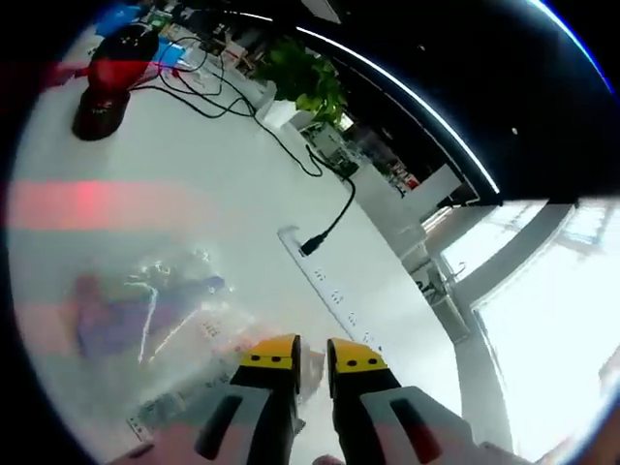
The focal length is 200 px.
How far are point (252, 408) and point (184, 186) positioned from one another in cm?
23.1

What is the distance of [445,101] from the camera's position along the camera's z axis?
228.6 centimetres

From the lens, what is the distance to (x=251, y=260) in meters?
0.214

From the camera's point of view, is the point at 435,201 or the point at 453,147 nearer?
the point at 453,147

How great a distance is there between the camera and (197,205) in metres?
0.195

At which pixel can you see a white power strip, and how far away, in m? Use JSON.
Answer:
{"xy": [325, 276], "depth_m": 0.304}

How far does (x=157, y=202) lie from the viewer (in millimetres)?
152

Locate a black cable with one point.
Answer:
[334, 223]

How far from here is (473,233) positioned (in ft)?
9.624

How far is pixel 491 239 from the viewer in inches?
86.22

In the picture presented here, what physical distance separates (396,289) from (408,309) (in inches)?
2.62

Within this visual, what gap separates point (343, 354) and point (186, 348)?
11.1 cm

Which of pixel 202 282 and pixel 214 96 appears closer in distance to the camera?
pixel 202 282

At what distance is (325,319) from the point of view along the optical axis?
9.57 inches

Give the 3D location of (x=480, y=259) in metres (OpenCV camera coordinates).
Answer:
(2.033, 0.260, 2.066)

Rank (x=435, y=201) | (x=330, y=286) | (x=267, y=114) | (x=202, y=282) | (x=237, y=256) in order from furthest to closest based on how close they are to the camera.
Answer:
1. (x=435, y=201)
2. (x=267, y=114)
3. (x=330, y=286)
4. (x=237, y=256)
5. (x=202, y=282)

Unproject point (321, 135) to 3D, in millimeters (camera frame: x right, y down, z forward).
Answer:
(-17, -2030, 3656)

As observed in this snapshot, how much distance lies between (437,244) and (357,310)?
4.340m

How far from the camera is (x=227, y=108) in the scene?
1.379 ft
